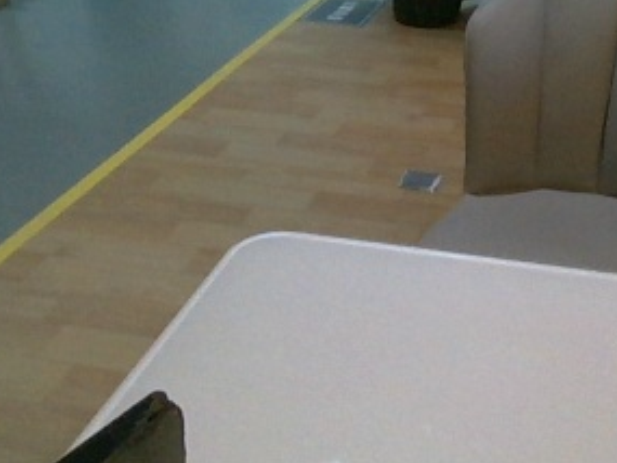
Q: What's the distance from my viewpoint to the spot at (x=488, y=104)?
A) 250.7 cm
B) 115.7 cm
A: B
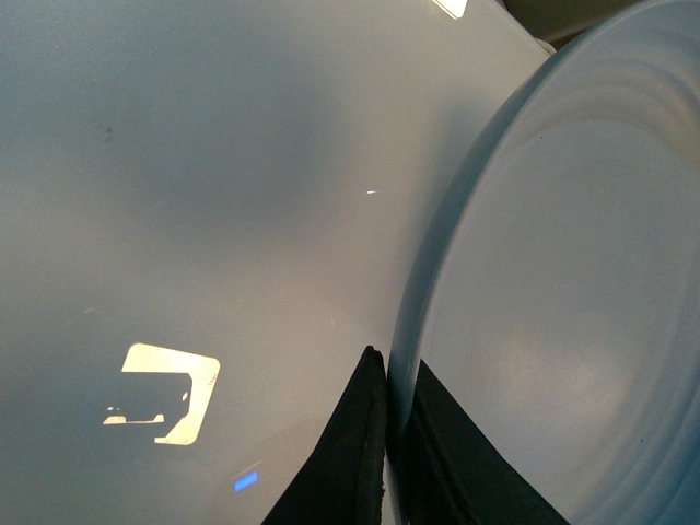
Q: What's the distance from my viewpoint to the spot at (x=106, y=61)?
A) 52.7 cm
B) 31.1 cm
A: B
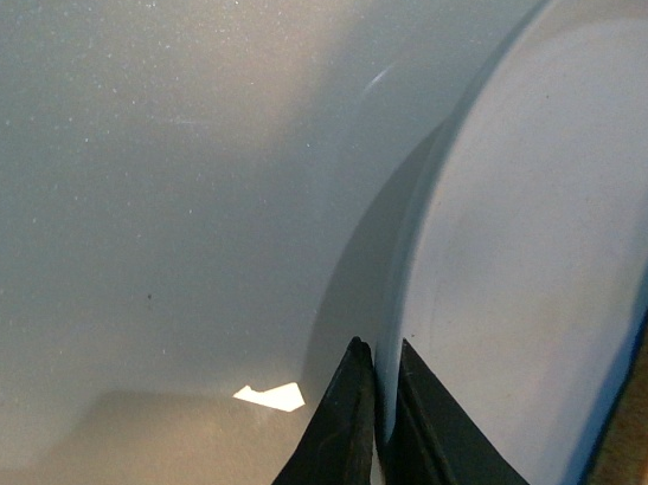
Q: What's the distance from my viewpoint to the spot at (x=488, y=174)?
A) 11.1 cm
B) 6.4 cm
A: A
